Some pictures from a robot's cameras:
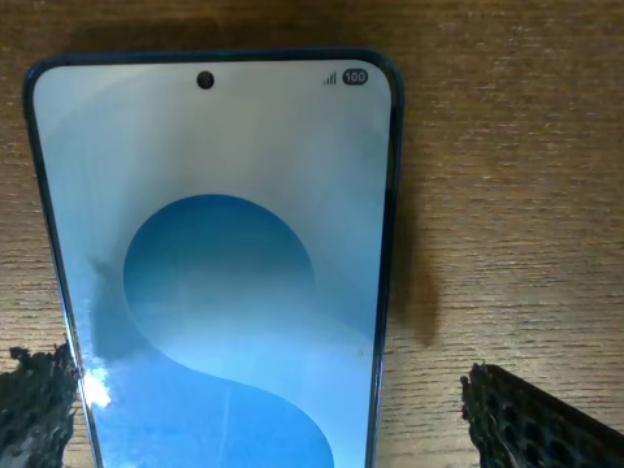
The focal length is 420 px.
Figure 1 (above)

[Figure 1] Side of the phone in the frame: left.
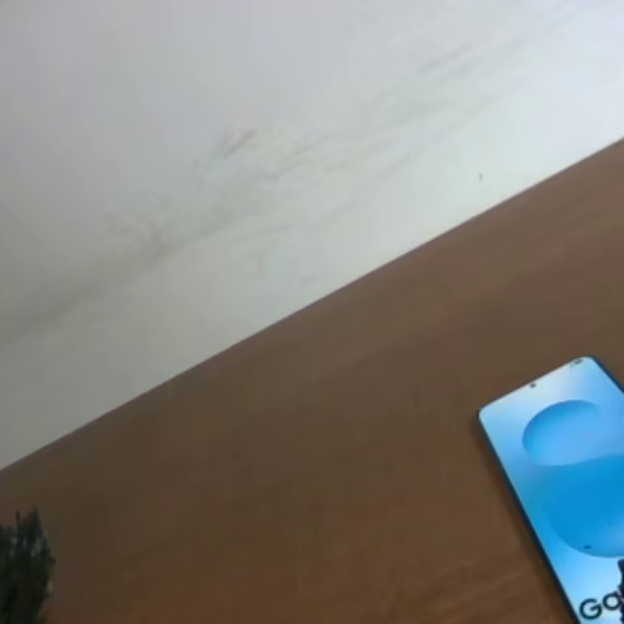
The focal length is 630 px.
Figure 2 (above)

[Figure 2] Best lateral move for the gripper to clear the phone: left.
